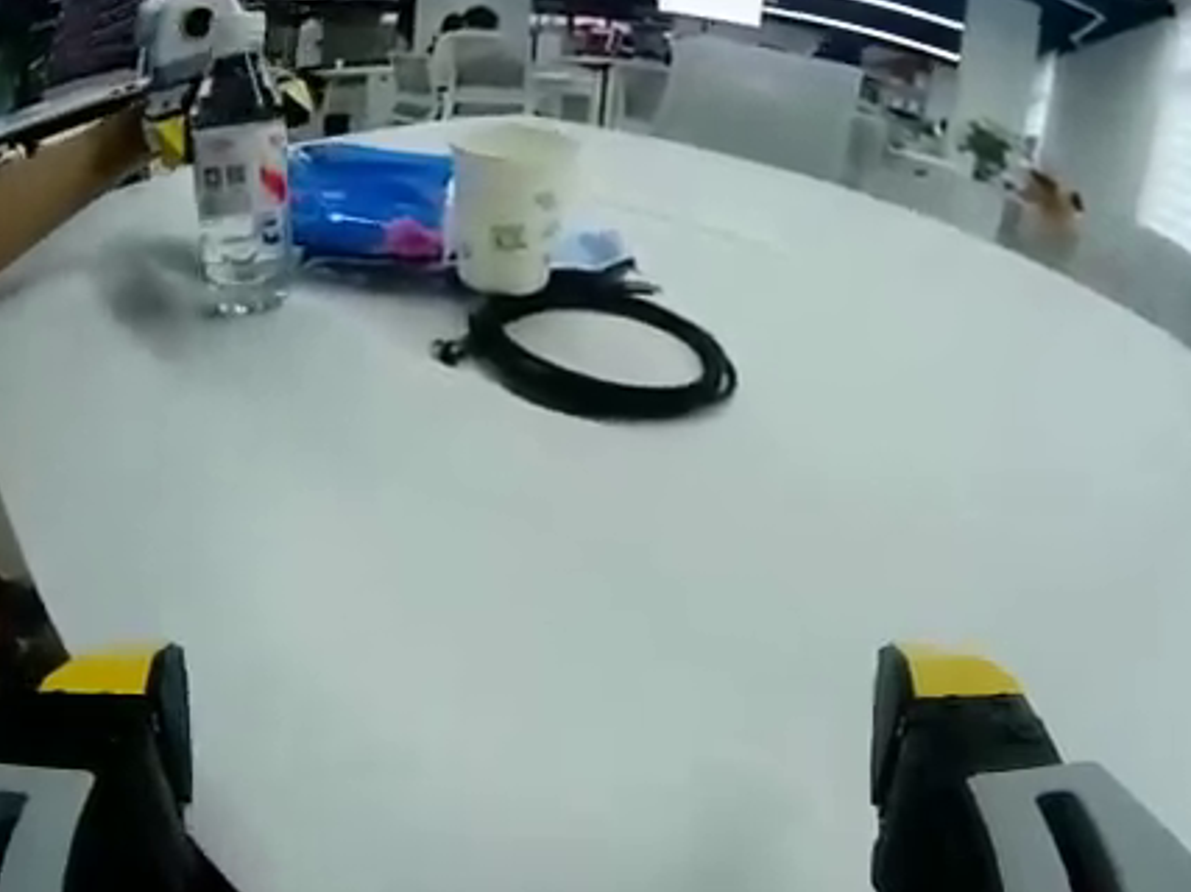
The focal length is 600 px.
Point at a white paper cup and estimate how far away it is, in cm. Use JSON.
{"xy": [511, 165], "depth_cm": 27.6}
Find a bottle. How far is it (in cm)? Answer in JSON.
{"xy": [232, 124], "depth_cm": 27.6}
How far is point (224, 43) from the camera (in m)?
0.263
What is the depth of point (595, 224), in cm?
54.6
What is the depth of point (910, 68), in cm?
363.5
